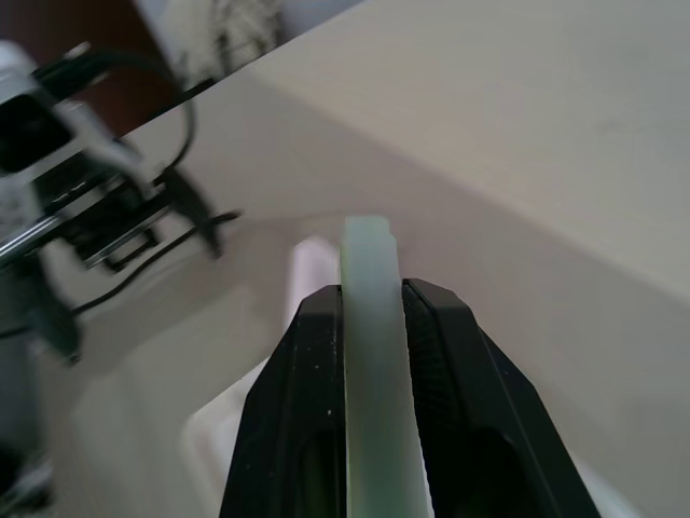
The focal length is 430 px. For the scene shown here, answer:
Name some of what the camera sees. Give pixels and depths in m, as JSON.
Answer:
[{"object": "pale green highlighter", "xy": [372, 357], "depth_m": 0.089}]

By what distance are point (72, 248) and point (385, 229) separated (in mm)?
220

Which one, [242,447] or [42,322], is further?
[42,322]

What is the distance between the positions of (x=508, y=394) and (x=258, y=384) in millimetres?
37

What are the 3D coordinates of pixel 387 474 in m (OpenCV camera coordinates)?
(0.009, 0.042, 0.082)

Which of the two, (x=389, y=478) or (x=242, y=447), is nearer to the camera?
(x=242, y=447)

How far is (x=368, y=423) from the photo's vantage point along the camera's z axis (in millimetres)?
85

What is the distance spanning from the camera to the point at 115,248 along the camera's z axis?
26.6cm

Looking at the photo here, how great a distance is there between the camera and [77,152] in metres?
0.22

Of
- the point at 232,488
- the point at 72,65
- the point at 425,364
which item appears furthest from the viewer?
the point at 72,65

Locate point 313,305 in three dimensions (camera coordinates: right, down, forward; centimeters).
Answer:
(-0.5, 0.9, 8.2)

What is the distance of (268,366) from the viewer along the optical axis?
0.07 m

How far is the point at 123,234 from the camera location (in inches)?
10.38

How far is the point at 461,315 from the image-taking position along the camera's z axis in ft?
0.25

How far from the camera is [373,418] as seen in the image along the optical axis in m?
0.09

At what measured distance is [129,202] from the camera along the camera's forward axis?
0.26 metres

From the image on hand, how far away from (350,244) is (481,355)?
0.153 feet
